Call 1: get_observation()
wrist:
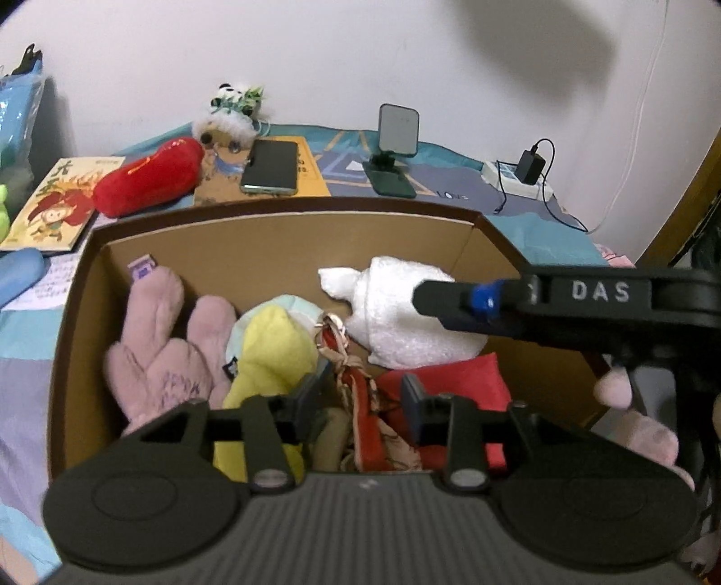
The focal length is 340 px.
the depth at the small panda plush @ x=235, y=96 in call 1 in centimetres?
approximately 42.8cm
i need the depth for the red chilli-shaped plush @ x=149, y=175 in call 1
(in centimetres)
approximately 32.2cm
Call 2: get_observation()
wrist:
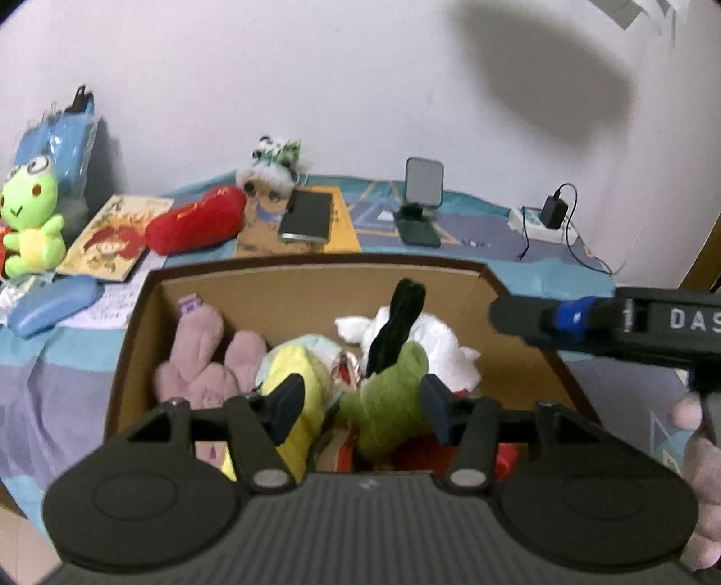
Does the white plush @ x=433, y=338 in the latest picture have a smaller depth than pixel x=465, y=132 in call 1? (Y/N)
Y
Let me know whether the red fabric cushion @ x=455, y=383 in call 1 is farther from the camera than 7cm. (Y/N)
Y
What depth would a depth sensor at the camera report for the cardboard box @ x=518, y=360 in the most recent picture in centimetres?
approximately 28.7cm
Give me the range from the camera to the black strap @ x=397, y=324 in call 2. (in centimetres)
approximately 27.4cm
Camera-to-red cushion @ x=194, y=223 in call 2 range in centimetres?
approximately 41.4cm
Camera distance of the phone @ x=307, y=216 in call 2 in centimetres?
approximately 52.2cm
